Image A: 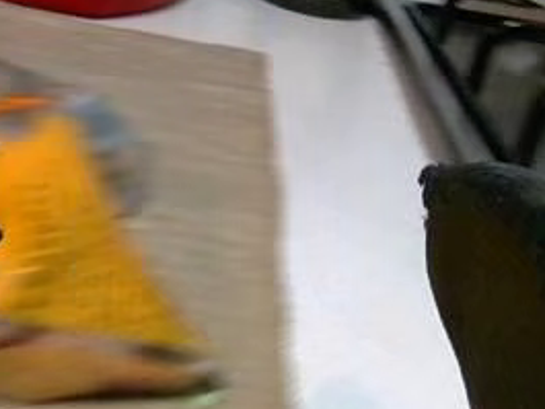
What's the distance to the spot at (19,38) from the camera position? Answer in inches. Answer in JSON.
{"value_in": 14.9}

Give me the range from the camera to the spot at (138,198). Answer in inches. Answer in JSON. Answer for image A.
{"value_in": 10.2}

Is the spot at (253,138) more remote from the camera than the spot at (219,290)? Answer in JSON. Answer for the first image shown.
{"value": true}

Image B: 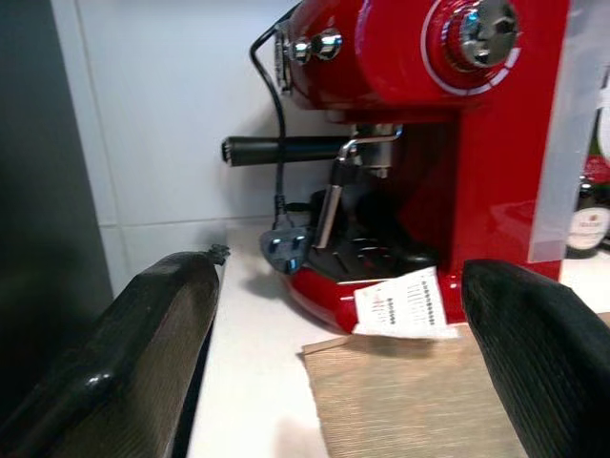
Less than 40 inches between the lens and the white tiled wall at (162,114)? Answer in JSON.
{"value": true}

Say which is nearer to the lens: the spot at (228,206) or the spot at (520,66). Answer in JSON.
{"value": "spot at (520,66)"}

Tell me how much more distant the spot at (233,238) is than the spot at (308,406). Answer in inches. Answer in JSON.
{"value_in": 10.7}

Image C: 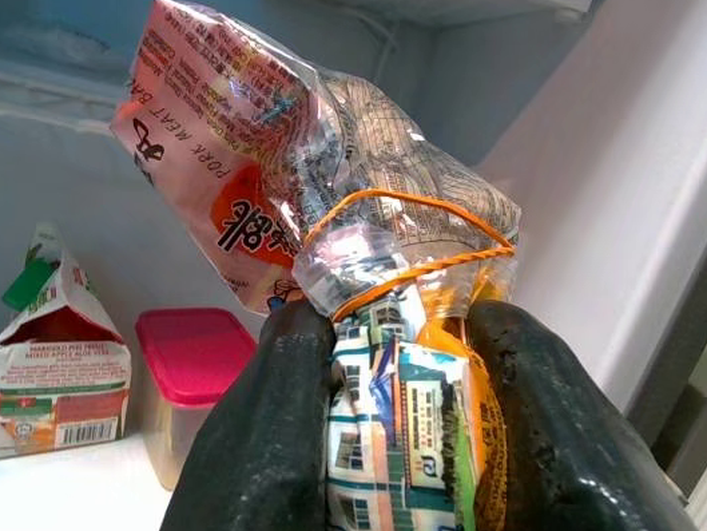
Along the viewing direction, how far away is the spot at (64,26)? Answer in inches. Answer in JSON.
{"value_in": 16.8}

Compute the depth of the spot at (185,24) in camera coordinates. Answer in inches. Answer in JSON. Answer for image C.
{"value_in": 3.7}

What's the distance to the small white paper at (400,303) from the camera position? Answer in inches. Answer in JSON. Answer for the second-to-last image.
{"value_in": 12.0}

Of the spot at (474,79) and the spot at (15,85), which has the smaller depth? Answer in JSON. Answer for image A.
{"value": "spot at (15,85)"}

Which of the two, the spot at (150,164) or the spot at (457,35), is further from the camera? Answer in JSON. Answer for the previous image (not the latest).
{"value": "spot at (150,164)"}

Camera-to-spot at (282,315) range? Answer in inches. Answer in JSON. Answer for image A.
{"value_in": 8.6}

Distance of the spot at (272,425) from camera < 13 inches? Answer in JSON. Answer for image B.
{"value": true}

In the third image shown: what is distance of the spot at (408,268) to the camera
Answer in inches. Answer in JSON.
{"value_in": 3.2}

